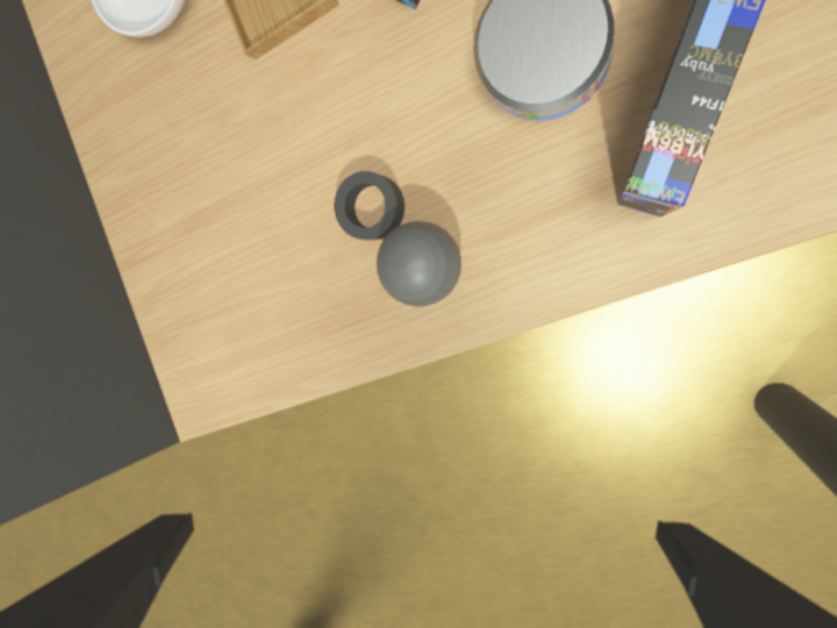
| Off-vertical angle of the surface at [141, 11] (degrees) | 90 |
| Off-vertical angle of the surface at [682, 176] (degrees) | 90 |
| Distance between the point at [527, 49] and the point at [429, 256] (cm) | 14.0 |
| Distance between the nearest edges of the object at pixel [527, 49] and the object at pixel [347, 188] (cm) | 9.0 |
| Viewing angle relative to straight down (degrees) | 19 |
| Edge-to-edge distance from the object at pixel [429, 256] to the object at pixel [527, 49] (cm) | 8.7 |
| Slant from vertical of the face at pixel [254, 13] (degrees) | 90 |
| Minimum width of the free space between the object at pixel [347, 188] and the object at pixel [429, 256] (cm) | 0.9 |
